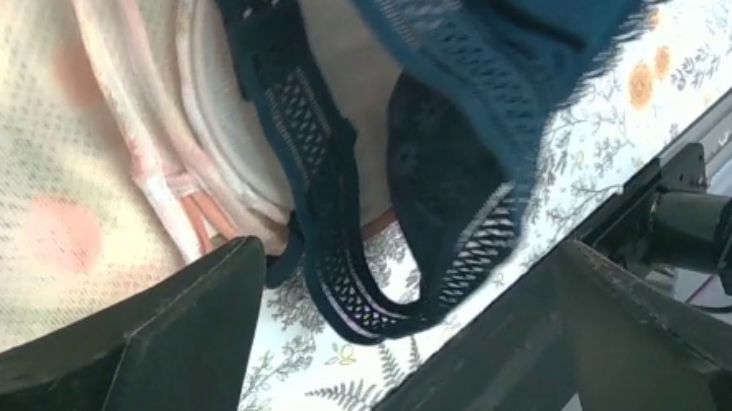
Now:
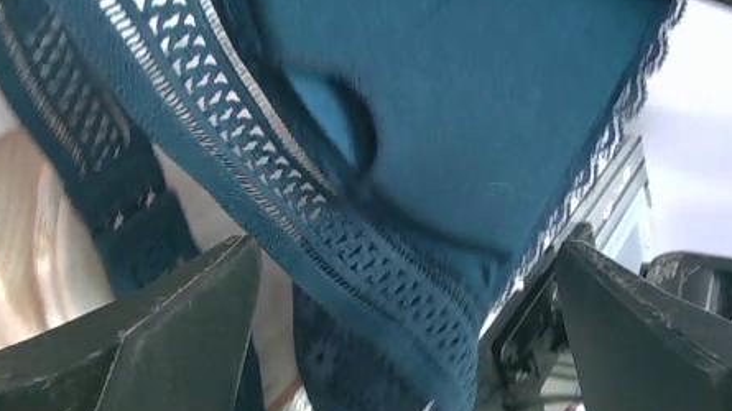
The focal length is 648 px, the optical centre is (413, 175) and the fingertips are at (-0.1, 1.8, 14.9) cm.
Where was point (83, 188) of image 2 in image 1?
out of view
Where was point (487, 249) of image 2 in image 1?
[564, 35]
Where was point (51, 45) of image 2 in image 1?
out of view
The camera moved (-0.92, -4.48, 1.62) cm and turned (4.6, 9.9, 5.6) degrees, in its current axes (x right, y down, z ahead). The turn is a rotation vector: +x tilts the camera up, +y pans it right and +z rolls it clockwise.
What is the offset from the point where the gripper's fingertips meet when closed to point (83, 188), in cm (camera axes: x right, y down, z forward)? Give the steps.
Same point in image 1: out of view, so can't triangulate
Estimated depth ≈ 18.8 cm
Right of the camera = (x - centre x) · depth / focal length = (83 - 413) · 18.8 / 648 = -9.6 cm
Down from the camera = (y - centre y) · depth / focal length = (188 - 175) · 18.8 / 648 = 0.4 cm
From the fingertips = (right, down, depth) - fingertips = (-9.6, 0.4, 18.8) - (-0.1, 1.8, 14.9) = (-9.5, -1.4, 3.9) cm
If I closed now, would that point be between the fingertips? no
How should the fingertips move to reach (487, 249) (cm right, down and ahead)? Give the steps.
Same point in image 1: (564, 35)
Lens distortion: small
Without the rotation = (564, 35) rotated by (-4.6, -9.9, -5.6) degrees = (437, 83)
Parallax in y = 83 - 249 = -166 px
Pixels from centre = 83 - 175 = -92 px
Depth = (focal length · move down - pixels from centre · move ahead) / parallax = (648 · (-4.48) - (-92) · 1.62) / (-166) = (-2903.04 - (-149.04)) / (-166) = -2754 / (-166) = 16.6 cm
Right of the camera = (x - centre x) · depth / focal length = (487 - 413) · 16.6 / 648 = 1.9 cm
Down from the camera = (y - centre y) · depth / focal length = (249 - 175) · 16.6 / 648 = 1.9 cm
From the fingertips = (right, down, depth) - fingertips = (1.9, 1.9, 16.6) - (-0.1, 1.8, 14.9) = (2.0, 0.1, 1.7) cm
If I closed now, would that point be between the fingertips? maybe
